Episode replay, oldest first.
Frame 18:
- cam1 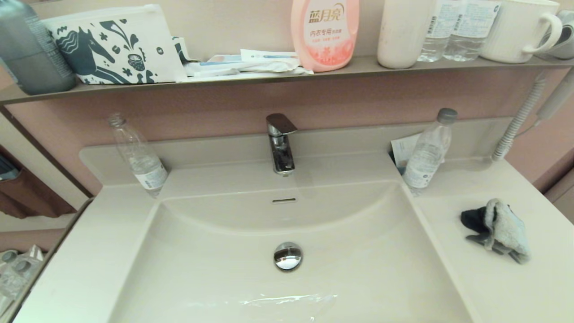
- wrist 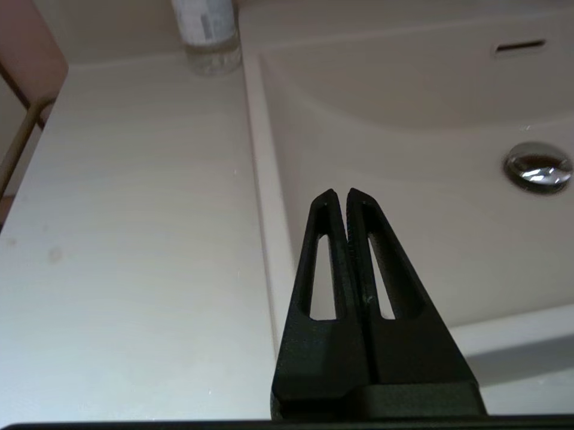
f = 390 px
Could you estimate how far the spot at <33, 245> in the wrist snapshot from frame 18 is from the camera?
36.2 cm
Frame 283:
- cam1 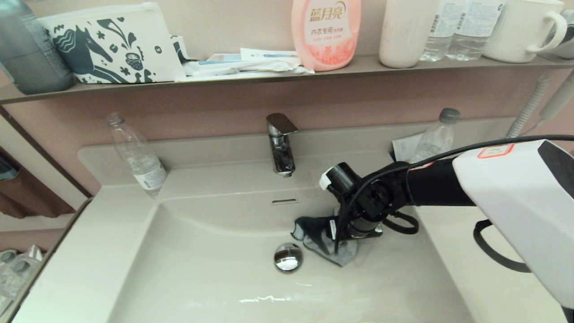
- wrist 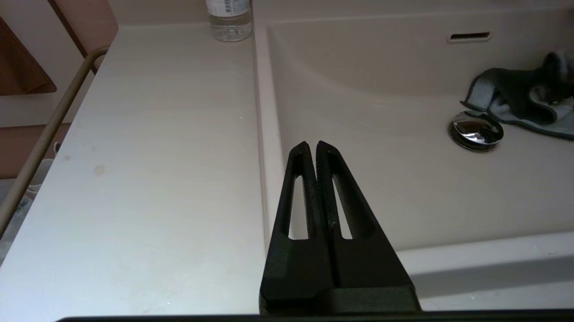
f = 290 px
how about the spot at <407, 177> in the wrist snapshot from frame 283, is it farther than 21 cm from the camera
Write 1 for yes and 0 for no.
1
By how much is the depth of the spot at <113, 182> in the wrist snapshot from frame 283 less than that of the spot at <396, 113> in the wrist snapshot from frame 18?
12.4 cm
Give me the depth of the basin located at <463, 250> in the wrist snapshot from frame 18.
34.1 cm
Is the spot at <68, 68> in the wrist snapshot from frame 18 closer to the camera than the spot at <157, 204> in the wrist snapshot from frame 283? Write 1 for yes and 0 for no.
0
